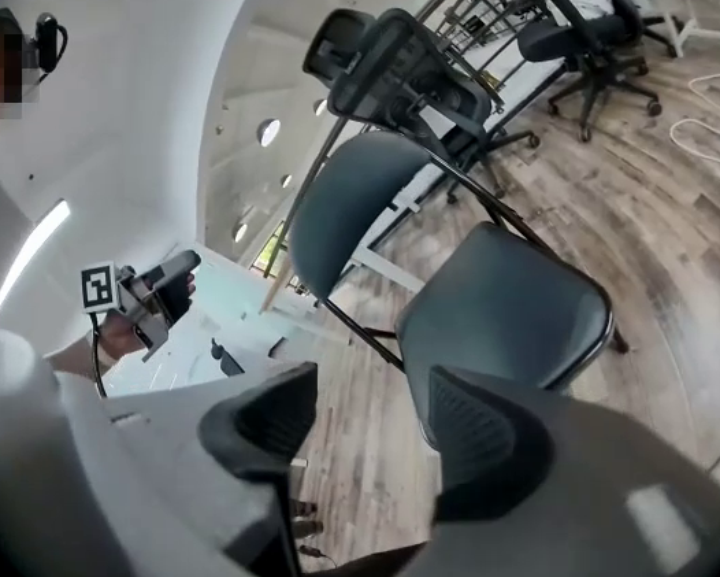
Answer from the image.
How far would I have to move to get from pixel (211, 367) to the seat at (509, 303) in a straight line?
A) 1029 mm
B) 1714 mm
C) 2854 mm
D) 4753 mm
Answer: C
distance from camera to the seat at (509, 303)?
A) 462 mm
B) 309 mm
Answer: B
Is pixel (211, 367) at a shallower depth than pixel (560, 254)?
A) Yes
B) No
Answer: B
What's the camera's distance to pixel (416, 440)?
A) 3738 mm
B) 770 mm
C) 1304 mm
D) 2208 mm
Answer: B
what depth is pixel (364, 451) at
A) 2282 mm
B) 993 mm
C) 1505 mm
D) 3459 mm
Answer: B
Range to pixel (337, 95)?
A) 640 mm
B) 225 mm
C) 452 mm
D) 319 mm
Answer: A
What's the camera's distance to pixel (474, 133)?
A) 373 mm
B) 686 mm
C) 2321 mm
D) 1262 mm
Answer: B
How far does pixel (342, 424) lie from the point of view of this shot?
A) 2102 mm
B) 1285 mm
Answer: B
